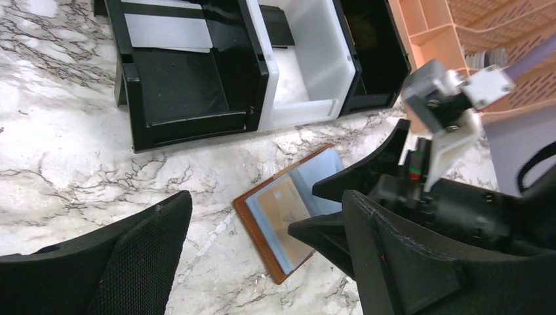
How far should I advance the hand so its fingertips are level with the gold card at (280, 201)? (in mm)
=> 88
